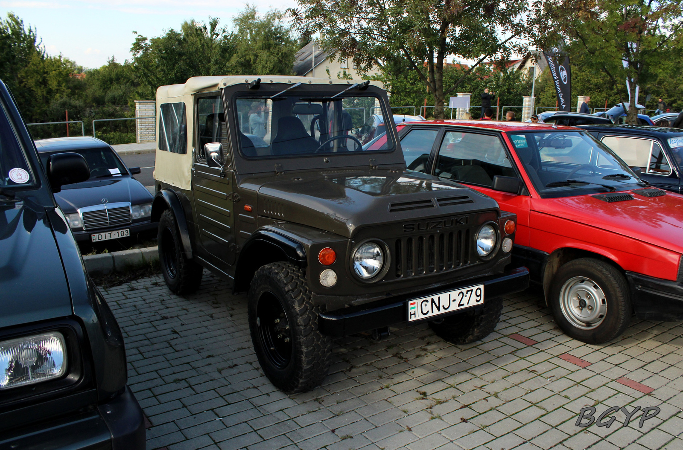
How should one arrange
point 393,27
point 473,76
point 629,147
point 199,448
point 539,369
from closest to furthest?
point 199,448 < point 539,369 < point 629,147 < point 393,27 < point 473,76

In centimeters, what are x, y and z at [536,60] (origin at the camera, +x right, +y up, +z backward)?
(454, 382, -1181)

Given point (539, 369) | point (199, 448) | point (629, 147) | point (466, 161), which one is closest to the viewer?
point (199, 448)

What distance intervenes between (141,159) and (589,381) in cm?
1892

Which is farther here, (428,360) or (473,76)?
(473,76)

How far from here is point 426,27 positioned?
9.29 metres

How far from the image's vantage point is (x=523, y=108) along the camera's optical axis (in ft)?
93.2

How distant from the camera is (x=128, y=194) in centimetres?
725

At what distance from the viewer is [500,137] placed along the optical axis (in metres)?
5.22

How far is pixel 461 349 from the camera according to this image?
4312 mm

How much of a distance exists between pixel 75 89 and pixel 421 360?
40232 mm

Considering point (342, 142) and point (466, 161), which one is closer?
point (342, 142)

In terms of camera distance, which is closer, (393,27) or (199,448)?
(199,448)

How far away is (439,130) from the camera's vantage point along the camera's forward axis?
590cm

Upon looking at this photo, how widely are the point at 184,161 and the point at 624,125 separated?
5.98 m

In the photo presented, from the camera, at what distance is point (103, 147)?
812 centimetres

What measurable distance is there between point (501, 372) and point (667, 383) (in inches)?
47.6

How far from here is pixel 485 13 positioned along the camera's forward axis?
9391mm

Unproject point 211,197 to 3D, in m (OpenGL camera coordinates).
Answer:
(-1.16, 0.25, -4.54)

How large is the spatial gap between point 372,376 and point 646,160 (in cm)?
508

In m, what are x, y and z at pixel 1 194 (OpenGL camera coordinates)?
(-1.72, 0.16, -2.57)

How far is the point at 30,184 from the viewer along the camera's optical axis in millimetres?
2689

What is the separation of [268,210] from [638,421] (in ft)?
9.41
